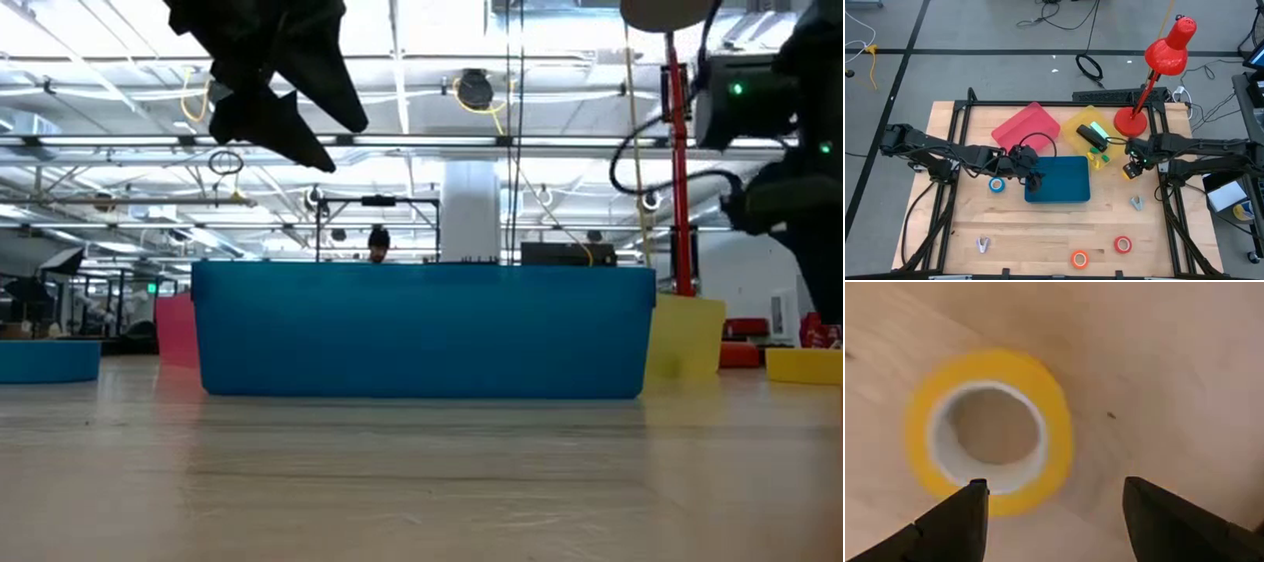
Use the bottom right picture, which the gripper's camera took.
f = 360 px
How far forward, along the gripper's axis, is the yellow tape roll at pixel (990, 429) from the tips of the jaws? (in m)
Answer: ~0.048 m.
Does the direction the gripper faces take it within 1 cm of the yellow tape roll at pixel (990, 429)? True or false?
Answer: False.
